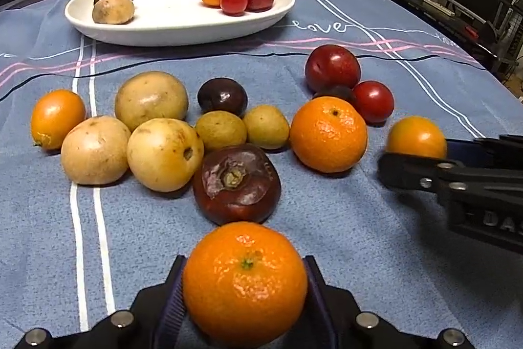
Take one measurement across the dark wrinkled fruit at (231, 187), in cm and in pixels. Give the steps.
True size ≈ 4.0 cm
Edges: (194, 195), (279, 178)
Size in pixels = √((279 - 194)² + (195 - 178)²) = 87 px
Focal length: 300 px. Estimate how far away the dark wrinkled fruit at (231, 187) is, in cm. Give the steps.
Distance from the camera = focal length · true size / size in pixels = 300 · 4.0 / 87 = 13.8 cm
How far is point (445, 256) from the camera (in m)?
0.14
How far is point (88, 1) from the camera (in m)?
0.28
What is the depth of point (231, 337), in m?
0.09
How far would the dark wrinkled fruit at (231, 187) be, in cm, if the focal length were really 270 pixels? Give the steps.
Distance from the camera = focal length · true size / size in pixels = 270 · 4.0 / 87 = 12.4 cm
